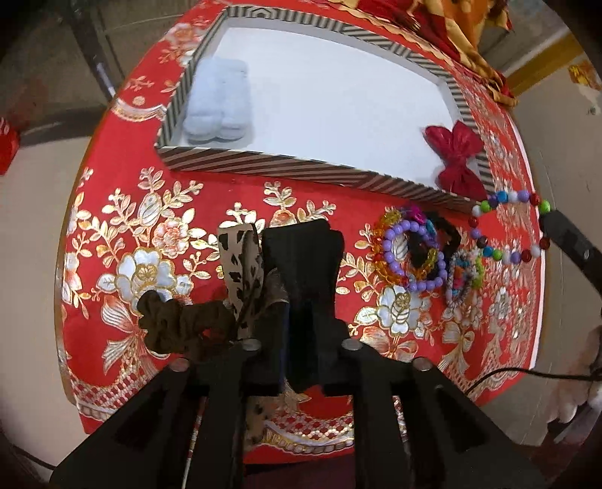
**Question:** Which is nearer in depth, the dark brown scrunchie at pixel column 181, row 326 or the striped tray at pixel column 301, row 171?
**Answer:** The dark brown scrunchie.

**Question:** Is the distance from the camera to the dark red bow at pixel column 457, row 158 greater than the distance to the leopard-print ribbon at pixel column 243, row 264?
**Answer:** Yes.

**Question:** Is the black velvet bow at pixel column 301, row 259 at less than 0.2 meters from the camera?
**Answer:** Yes.

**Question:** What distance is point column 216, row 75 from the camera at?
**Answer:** 13.1 centimeters.

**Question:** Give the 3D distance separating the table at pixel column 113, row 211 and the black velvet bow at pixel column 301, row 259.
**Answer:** 15.2 centimeters.

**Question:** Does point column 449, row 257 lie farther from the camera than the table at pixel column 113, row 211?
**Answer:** Yes.

